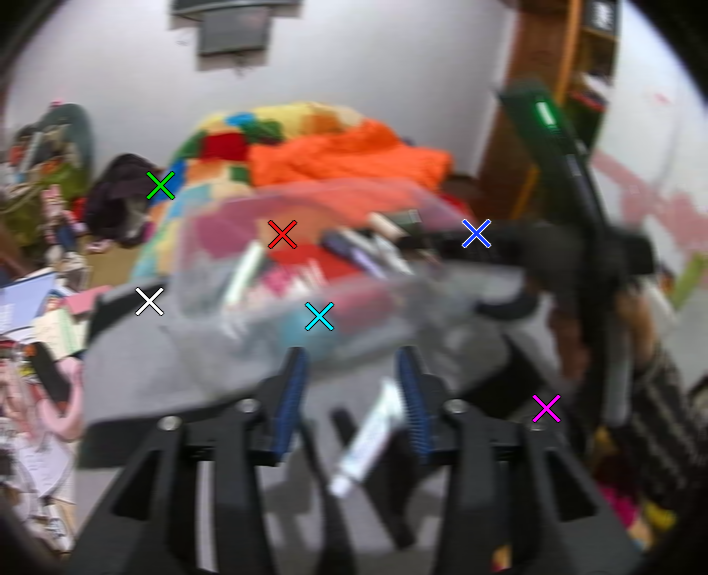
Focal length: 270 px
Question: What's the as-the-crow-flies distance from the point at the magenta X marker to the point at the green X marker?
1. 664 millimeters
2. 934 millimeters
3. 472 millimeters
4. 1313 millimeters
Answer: 2

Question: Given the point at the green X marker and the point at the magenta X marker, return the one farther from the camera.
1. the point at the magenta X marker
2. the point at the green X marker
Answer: 2

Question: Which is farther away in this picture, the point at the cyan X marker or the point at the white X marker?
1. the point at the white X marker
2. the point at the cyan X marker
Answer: 1

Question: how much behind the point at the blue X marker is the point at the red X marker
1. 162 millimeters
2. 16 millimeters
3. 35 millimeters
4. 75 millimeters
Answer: 1

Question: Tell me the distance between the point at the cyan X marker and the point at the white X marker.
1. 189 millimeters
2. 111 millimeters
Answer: 1

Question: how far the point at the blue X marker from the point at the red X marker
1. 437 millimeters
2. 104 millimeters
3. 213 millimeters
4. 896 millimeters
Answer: 3

